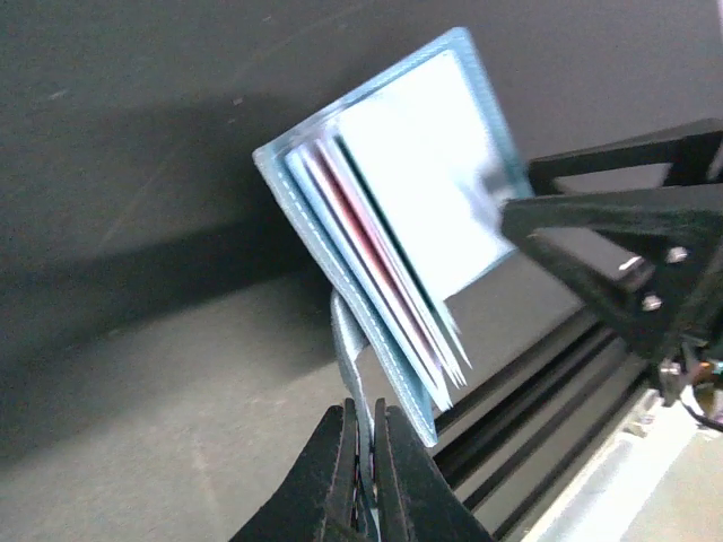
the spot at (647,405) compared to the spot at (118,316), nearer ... spot at (118,316)
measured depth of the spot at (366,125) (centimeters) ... 16
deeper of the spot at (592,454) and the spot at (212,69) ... spot at (592,454)
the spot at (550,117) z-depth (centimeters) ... 28
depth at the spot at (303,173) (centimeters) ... 13
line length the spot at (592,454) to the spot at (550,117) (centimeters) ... 22
